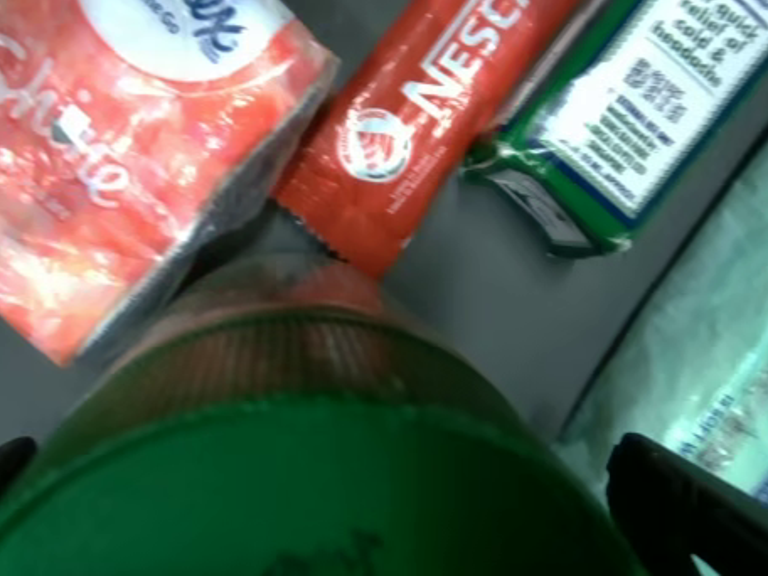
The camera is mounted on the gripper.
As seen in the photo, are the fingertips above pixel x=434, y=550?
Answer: yes
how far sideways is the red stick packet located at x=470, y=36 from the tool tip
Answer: right by 28 millimeters
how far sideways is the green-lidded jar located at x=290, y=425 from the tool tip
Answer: left by 3 millimeters
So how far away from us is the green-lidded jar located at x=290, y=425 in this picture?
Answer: roughly 49 millimeters
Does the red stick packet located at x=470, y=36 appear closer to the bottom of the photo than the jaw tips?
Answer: no
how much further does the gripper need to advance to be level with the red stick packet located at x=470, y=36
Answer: roughly 48 millimeters
